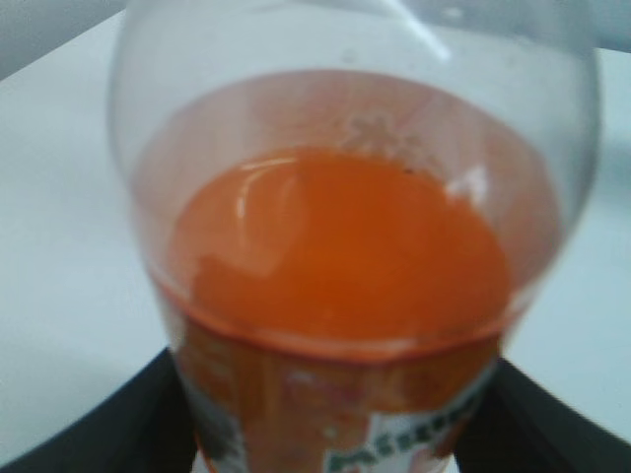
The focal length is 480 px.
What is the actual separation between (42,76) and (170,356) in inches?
15.91

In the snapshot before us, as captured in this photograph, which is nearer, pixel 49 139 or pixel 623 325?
pixel 623 325

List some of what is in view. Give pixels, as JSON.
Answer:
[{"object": "bottle", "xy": [345, 267]}]

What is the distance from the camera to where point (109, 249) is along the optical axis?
27.1cm

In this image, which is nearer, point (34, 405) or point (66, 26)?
point (34, 405)

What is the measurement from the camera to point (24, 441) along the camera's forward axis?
0.626ft

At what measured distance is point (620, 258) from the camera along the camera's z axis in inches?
11.13

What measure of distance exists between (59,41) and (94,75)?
144 mm

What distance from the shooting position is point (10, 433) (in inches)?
7.59

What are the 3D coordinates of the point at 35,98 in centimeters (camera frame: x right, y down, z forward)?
(-22.2, -9.7, 38.8)

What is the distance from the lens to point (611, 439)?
0.07m

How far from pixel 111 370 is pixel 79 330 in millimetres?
29

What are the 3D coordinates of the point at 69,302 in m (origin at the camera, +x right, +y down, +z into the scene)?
(-0.122, 0.041, 0.243)

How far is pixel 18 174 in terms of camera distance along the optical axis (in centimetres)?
31.5

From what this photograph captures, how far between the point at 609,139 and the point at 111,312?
0.37 metres

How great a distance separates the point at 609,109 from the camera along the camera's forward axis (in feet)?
1.36

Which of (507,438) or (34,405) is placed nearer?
(507,438)

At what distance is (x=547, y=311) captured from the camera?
0.25 meters
